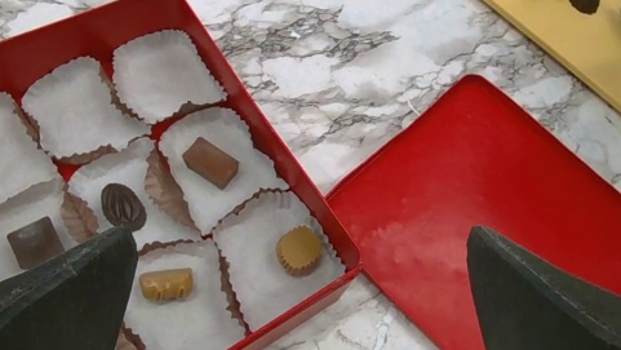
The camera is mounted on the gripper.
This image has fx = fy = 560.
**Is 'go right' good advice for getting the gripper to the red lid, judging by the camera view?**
yes

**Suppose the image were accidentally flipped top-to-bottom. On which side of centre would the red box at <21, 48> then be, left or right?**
left

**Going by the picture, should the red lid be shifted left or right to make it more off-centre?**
right

